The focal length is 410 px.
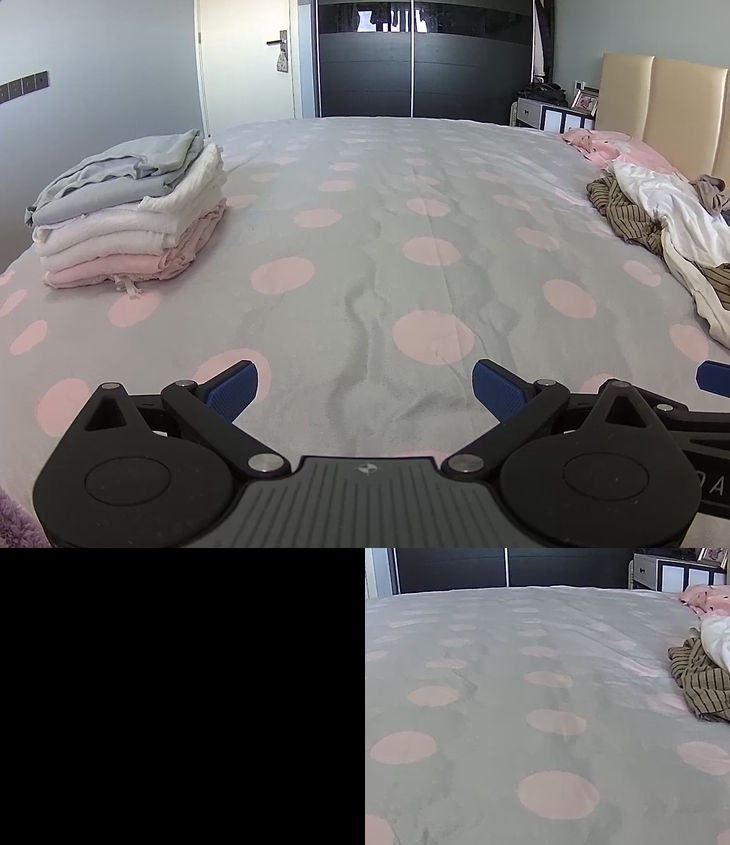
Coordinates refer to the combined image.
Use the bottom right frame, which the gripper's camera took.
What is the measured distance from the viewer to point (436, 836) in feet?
0.993

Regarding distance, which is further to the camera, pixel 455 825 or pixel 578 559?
pixel 578 559

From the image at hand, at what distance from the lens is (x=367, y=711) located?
1.704 ft

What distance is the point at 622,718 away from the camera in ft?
1.697

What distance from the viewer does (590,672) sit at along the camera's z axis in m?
0.677

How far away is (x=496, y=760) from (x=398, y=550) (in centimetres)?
242.5

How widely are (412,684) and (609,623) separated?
575 millimetres

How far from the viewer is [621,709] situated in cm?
54.0

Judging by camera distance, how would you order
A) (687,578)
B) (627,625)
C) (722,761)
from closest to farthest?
1. (722,761)
2. (627,625)
3. (687,578)

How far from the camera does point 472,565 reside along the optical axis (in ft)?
8.199

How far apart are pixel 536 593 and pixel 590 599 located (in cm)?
21.9

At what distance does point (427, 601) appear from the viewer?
1.371m

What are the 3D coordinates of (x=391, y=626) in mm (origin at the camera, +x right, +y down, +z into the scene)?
(-396, -193, 1026)

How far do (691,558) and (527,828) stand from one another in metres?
2.166

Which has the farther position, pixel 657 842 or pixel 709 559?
pixel 709 559

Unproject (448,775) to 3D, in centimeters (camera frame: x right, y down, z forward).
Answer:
(-9.4, 7.4, 38.4)

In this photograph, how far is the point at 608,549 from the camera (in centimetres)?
247.3
